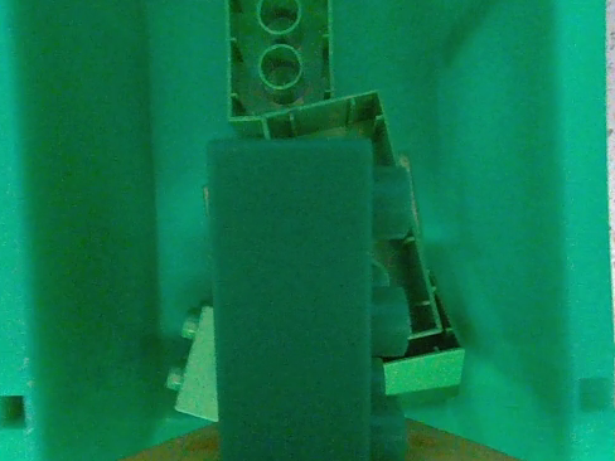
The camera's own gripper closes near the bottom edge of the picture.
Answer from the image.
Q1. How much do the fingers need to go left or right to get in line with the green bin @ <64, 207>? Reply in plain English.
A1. In the left-right direction, the green bin @ <64, 207> is displaced from the claw by 5.4cm to the left.

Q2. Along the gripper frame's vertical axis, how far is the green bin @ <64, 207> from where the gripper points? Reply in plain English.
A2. The up/down move of the end effector in its own frame that lines it up with the green bin @ <64, 207> is 3.6cm up.

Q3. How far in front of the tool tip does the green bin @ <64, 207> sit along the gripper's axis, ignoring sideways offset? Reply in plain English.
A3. The along-axis distance from the fingertips to the green bin @ <64, 207> works out to 3.3cm.

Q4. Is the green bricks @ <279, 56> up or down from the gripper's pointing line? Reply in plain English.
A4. In gripper coordinates, pointing straight at the green bricks @ <279, 56> requires the gripper to move up.

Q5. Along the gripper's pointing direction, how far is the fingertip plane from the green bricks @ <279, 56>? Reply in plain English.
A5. Ignoring sideways offset, the green bricks @ <279, 56> is ahead of the fingertips along the approach axis by 9.2cm.

